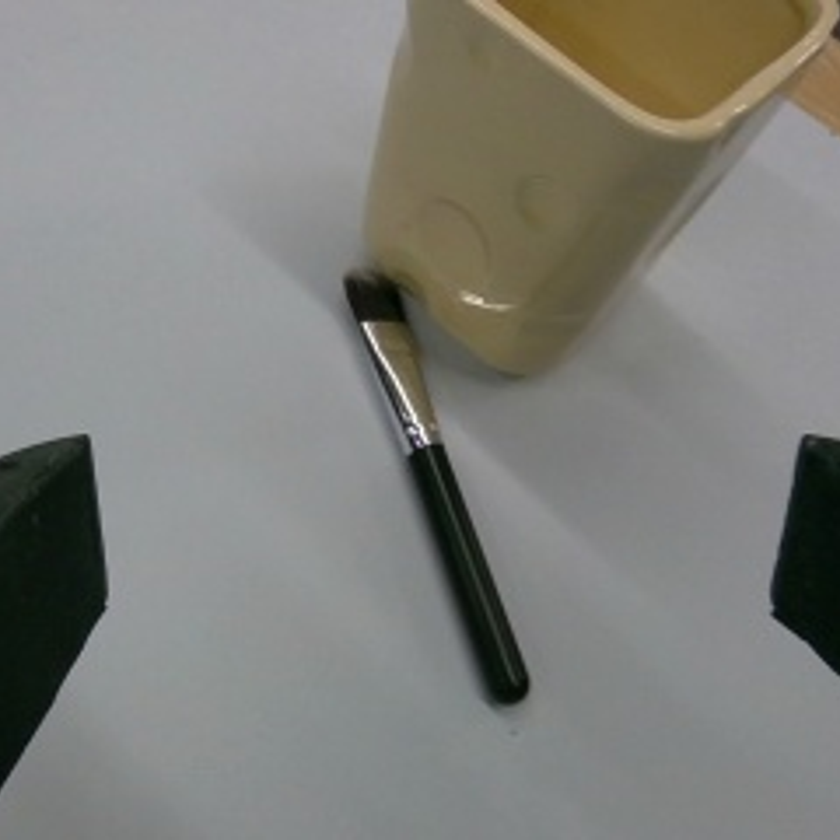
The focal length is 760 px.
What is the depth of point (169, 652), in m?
0.195
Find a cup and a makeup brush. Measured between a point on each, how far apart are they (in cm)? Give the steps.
Cup: pixel (575, 113), depth ≈ 15.7 cm
Makeup brush: pixel (372, 295), depth ≈ 24.5 cm
Gap in the image plane ≈ 4.8 cm
Depth gap = 24.5 − 15.7 = 8.8 cm
Distance = √(gap in the image plane² + depth gap²) = √(4.8² + 8.8²) = 10.0 cm
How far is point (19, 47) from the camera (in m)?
0.281
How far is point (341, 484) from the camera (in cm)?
22.1
